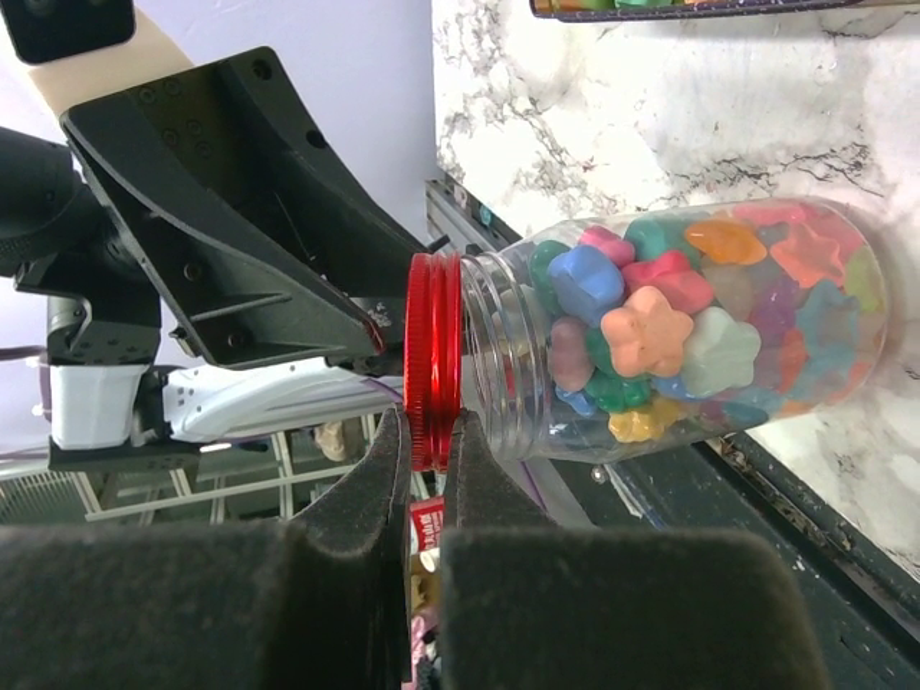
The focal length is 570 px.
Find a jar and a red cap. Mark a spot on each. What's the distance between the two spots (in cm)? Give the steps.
Jar: at (627, 337), depth ≈ 13.8 cm
Red cap: at (433, 351), depth ≈ 13.4 cm
Gap across the image ≈ 4.7 cm
Depth gap = 13.8 − 13.4 = 0.4 cm
Straight-line distance = √(gap across the image² + depth gap²) = √(4.7² + 0.4²) = 4.7 cm
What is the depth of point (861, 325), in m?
0.155
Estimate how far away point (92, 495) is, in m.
2.317
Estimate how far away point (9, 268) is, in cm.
26.4
